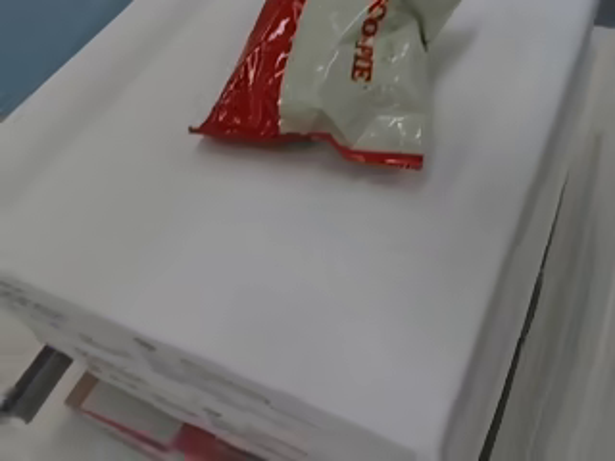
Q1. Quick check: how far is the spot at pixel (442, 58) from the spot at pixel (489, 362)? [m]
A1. Estimated: 0.13m.

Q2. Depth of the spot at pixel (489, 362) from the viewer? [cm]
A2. 18cm from the camera.

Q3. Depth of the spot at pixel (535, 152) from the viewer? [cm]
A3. Roughly 21cm.

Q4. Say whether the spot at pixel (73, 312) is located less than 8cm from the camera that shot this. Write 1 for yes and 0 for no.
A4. 0

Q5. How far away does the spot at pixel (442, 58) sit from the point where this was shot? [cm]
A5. 24cm from the camera.

